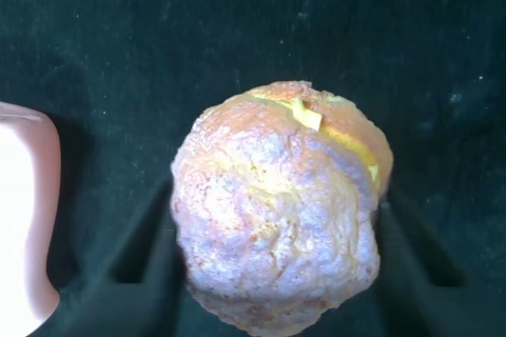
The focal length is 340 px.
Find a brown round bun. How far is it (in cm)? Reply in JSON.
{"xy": [281, 167], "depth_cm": 9.0}
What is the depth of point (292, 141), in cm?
9.1
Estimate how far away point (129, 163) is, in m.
0.121
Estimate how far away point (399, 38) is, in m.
0.106
